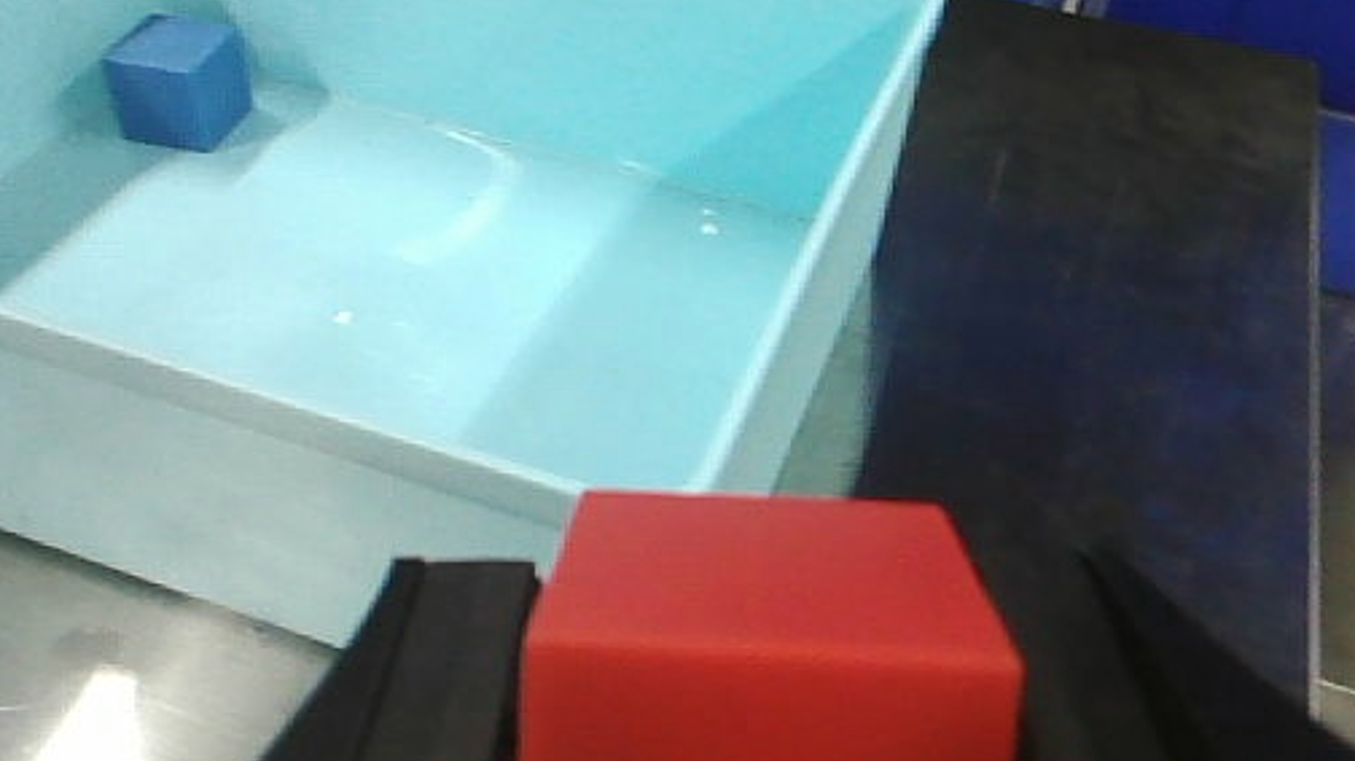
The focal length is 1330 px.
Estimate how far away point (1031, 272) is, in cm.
47.1
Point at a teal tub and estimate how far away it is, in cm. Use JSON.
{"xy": [213, 463], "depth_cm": 29.3}
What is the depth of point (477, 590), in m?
0.107
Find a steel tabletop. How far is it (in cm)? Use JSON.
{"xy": [25, 756], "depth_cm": 31.4}
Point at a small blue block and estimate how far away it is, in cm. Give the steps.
Position in the image: (173, 82)
Edge pixels: (176, 14), (176, 149)
Span in the image = 149 − 14 = 135 px
True span ≈ 5.0 cm
Distance from the camera = focal length × true span ÷ span in the image = 1330 × 5.0 ÷ 135 = 49.3 cm
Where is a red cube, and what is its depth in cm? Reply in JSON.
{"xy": [772, 689], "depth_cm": 9.1}
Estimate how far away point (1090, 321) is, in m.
0.454
